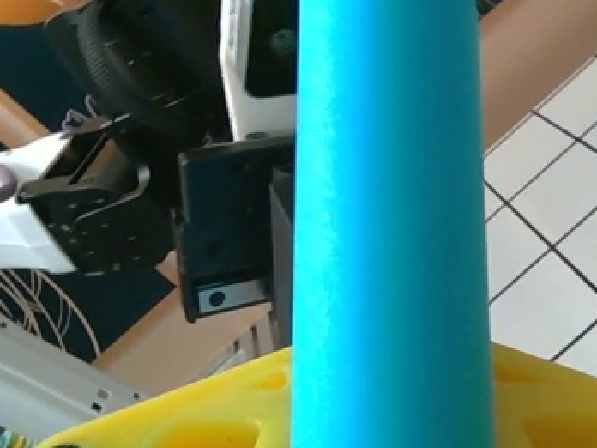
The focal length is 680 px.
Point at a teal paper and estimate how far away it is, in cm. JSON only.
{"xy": [393, 388], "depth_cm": 5.4}
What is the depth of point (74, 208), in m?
0.31
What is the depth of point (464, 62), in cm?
6.4
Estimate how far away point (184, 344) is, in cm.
85.7
